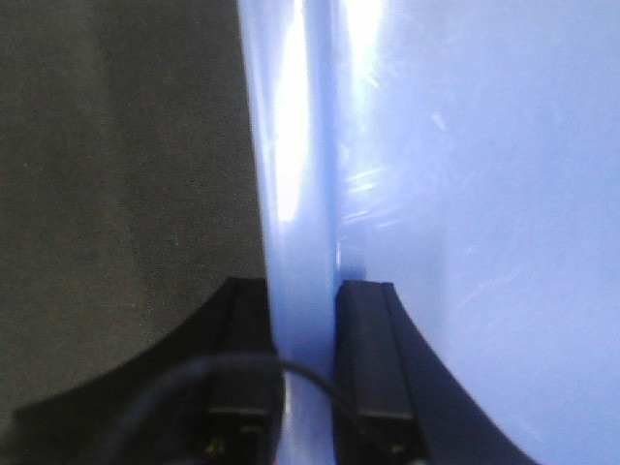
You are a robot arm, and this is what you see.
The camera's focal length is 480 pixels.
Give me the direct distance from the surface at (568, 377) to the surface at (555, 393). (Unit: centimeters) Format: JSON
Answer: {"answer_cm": 0.7}
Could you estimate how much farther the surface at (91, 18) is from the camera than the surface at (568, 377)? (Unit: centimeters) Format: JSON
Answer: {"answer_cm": 12.8}
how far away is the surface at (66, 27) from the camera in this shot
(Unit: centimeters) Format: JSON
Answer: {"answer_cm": 28.6}
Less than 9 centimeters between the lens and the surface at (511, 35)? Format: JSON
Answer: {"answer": false}
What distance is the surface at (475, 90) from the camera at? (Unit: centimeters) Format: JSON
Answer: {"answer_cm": 13.5}
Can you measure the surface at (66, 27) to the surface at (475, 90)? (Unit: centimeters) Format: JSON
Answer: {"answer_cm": 25.1}
